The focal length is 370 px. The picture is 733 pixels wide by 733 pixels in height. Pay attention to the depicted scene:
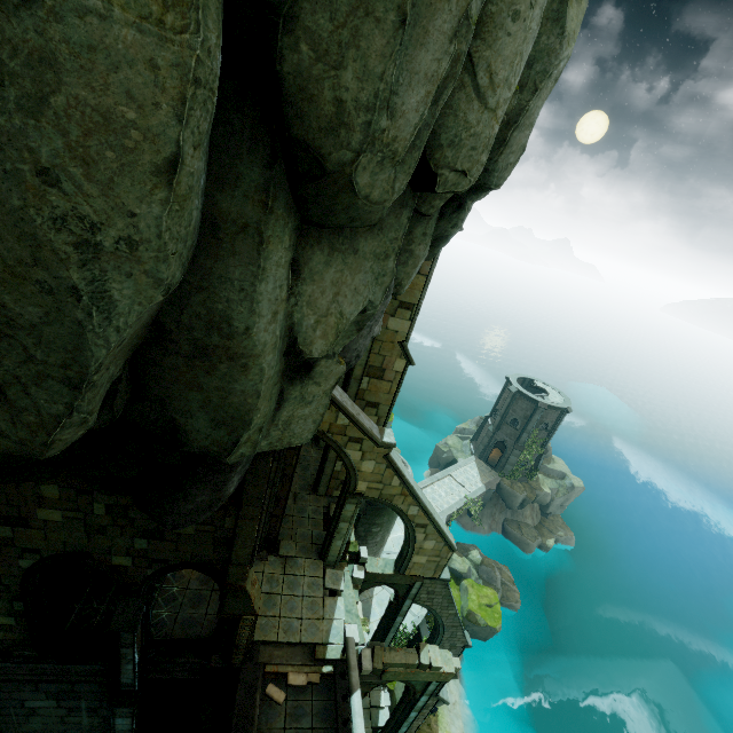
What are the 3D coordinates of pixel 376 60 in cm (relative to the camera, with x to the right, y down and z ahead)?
(8, -261, 313)

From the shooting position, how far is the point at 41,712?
44.4 ft

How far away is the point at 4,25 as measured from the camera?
2041 mm

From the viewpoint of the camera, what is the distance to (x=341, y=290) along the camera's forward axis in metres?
5.83

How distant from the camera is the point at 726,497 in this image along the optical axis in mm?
73875

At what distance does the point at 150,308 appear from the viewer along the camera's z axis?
3.48m

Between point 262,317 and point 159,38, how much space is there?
2874 millimetres

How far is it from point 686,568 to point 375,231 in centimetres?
7301

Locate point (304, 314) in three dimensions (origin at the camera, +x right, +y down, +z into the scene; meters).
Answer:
(-0.94, -0.78, 5.52)

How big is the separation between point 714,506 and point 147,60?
9437 centimetres

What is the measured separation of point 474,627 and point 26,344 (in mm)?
34089

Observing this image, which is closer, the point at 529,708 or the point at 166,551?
the point at 166,551

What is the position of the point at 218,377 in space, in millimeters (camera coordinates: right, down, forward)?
(-2139, 157, 5285)

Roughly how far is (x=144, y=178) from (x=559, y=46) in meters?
7.47

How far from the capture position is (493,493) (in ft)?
136

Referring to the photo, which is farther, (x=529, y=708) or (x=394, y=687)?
(x=529, y=708)

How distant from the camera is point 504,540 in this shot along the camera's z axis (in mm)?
40688

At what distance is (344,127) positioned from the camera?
3449 mm

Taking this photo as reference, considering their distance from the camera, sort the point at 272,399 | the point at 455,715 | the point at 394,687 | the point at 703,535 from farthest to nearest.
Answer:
the point at 703,535
the point at 455,715
the point at 394,687
the point at 272,399

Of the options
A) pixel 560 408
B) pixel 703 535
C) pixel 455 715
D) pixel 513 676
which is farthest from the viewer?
pixel 703 535

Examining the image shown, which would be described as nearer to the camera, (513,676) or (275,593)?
(275,593)

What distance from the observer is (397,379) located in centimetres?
1805

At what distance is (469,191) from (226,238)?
625 centimetres
